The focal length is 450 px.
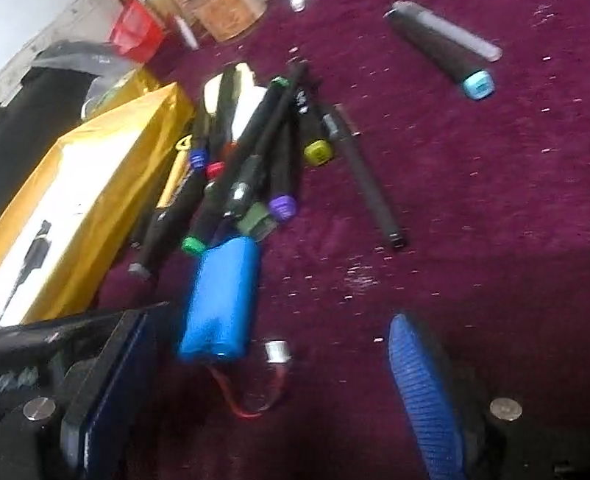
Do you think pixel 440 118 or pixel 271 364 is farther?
pixel 440 118

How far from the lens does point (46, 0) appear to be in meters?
1.515

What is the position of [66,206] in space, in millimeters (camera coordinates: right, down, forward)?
(-255, -34, 460)

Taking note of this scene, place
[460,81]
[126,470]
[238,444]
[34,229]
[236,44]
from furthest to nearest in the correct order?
[236,44] > [34,229] > [460,81] > [126,470] > [238,444]

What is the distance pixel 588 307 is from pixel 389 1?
1.095 feet

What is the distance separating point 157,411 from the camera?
0.213m

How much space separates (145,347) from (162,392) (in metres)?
0.129

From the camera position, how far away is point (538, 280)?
0.491 feet

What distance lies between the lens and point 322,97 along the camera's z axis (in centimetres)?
31.8

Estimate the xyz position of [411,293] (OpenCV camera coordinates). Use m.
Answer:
(0.048, 0.022, 0.180)

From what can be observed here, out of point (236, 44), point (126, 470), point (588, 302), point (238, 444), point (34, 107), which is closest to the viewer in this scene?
point (588, 302)

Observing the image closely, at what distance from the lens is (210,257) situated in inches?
9.65

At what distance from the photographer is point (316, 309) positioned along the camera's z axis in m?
0.203

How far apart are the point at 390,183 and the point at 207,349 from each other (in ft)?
0.399

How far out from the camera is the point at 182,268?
0.928 ft

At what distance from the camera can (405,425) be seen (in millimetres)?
146

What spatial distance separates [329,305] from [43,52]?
1.744 metres

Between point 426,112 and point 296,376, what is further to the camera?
point 426,112

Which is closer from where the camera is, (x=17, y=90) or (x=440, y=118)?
(x=440, y=118)

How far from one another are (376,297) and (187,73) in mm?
473

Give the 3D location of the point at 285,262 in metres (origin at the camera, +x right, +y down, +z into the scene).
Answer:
(-0.005, 0.012, 0.235)

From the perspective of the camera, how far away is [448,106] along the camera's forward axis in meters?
0.237

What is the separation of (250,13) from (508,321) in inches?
19.48
